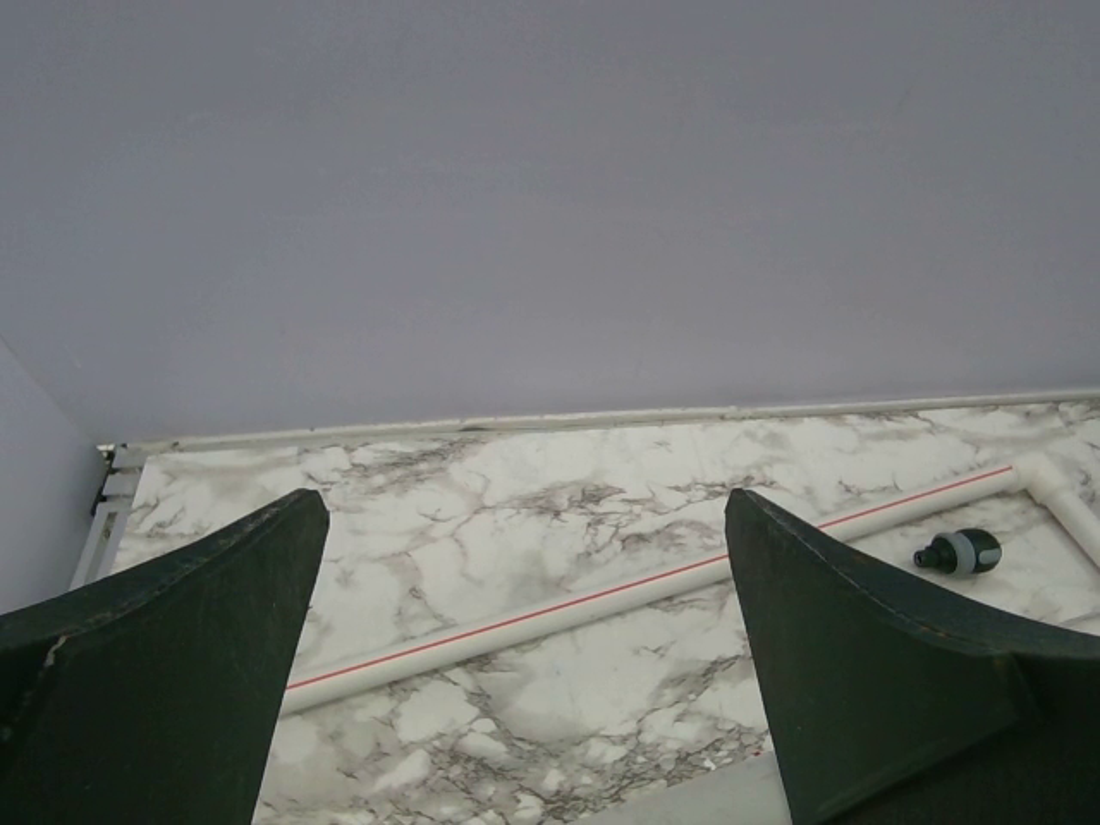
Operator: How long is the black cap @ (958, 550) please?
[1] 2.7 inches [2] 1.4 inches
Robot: 1
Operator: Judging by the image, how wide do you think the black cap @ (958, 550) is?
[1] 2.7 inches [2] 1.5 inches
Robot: 2
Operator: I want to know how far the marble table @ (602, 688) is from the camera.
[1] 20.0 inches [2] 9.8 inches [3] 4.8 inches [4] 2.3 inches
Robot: 1
